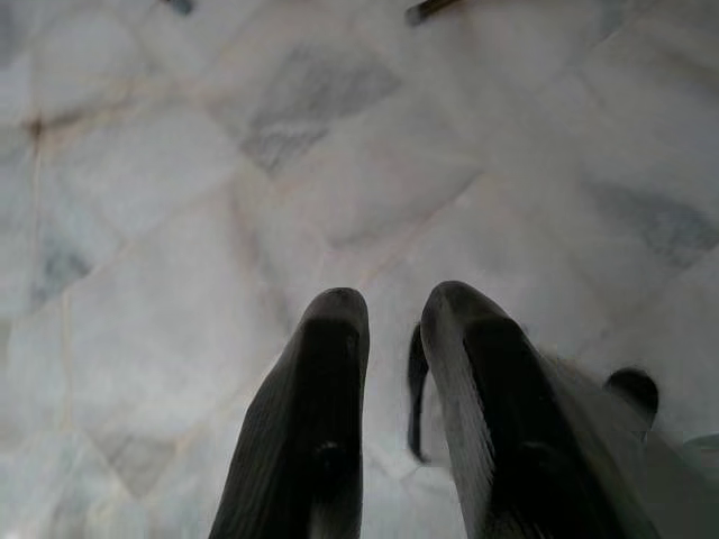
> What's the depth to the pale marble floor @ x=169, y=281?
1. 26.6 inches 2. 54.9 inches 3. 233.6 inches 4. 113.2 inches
1. 26.6 inches
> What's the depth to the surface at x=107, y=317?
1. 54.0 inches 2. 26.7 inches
2. 26.7 inches
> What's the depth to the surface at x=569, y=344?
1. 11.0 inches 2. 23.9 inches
2. 23.9 inches
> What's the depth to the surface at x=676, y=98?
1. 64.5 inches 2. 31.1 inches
2. 31.1 inches
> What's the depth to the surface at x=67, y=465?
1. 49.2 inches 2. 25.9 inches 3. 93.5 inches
2. 25.9 inches
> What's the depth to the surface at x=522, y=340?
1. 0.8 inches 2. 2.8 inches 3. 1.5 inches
2. 2.8 inches
